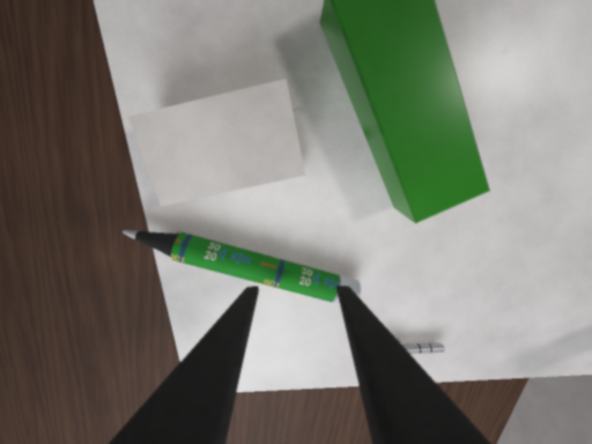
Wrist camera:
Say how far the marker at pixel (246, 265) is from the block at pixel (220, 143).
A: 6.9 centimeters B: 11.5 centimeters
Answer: A
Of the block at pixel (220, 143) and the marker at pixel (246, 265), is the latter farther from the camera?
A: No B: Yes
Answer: B
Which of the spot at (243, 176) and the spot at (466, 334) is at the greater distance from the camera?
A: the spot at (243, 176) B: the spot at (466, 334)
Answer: B
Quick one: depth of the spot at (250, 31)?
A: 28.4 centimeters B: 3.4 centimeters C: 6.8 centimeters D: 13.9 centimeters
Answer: D
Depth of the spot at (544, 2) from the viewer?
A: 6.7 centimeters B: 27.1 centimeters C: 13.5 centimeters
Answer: C
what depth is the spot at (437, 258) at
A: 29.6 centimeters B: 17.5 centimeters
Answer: B
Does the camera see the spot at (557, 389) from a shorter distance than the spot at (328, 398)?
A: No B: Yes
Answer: A
